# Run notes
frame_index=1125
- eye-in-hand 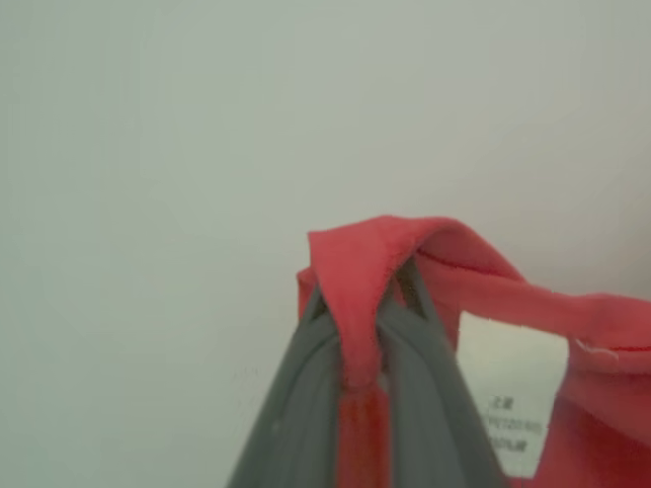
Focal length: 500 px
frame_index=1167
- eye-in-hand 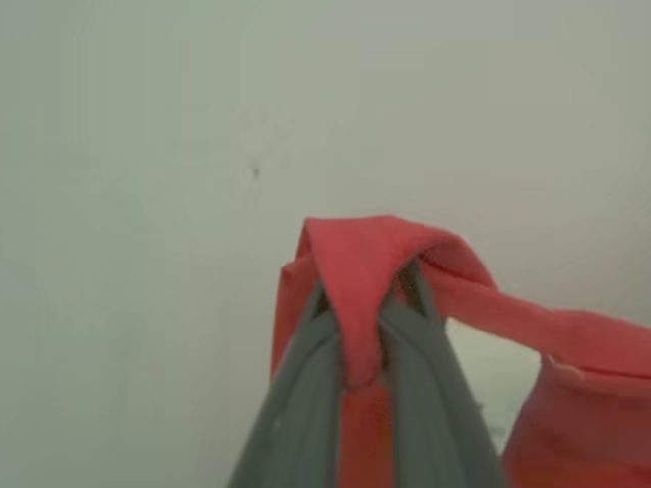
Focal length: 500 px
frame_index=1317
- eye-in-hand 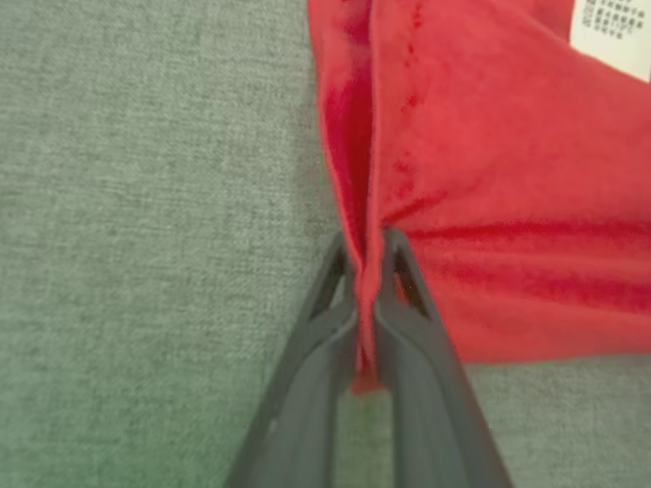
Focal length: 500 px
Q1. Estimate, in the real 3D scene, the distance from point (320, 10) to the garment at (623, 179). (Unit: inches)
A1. 3.5

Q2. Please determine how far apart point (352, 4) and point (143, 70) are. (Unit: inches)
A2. 2.2

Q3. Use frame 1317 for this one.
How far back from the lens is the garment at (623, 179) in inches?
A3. 4.6

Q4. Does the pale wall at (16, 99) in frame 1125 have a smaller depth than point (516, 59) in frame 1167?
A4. yes

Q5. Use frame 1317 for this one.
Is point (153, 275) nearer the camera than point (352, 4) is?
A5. yes

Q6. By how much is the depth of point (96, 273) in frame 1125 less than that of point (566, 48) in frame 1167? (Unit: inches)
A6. 3.0

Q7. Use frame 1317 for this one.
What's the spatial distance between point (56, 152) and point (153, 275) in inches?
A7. 1.4

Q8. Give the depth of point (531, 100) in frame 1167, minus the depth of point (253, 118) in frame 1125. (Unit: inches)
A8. 2.5

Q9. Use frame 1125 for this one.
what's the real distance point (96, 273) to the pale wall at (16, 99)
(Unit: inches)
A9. 4.0

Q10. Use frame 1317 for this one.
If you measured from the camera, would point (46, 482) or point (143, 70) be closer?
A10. point (46, 482)

